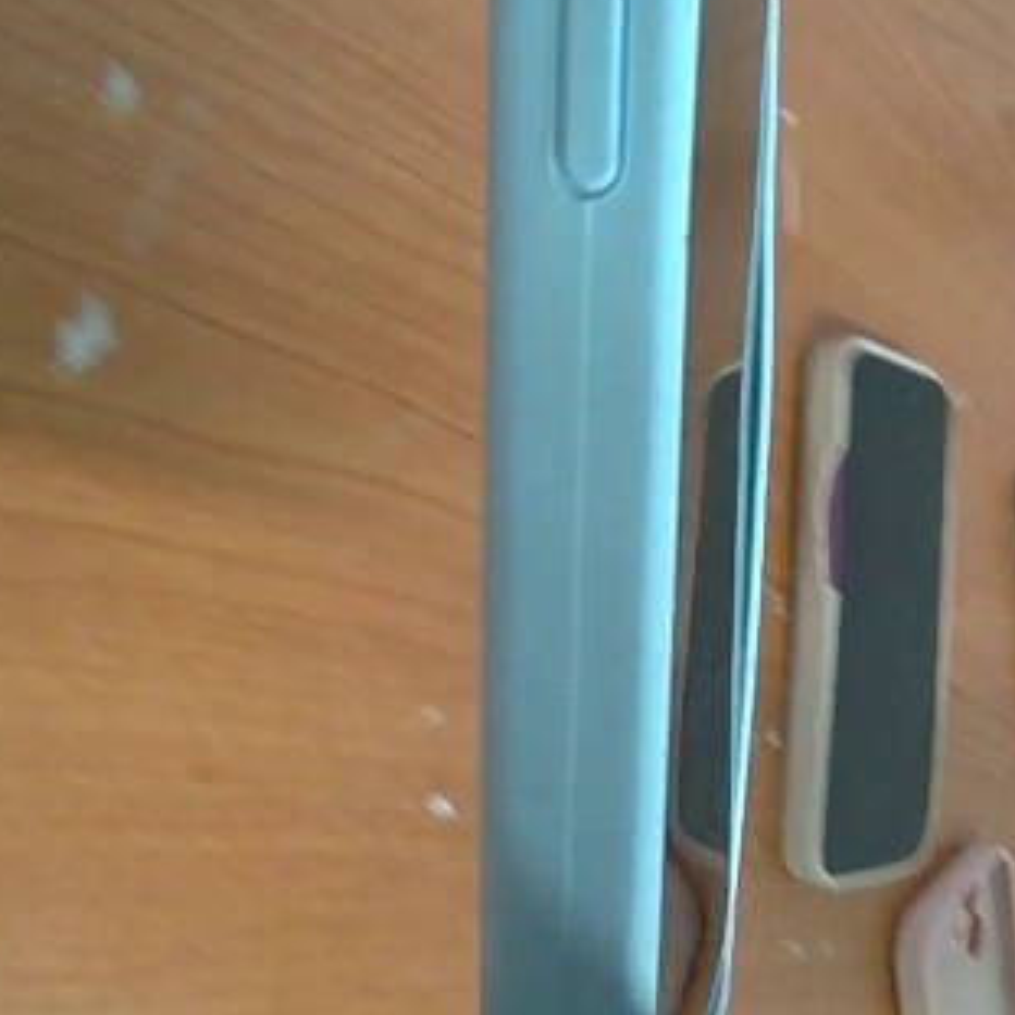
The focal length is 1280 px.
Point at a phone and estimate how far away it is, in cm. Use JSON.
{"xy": [873, 458], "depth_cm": 35.6}
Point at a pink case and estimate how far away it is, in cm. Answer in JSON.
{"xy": [961, 964], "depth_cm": 43.7}
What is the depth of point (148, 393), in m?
0.198
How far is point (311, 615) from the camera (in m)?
0.224
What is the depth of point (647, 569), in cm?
7.5
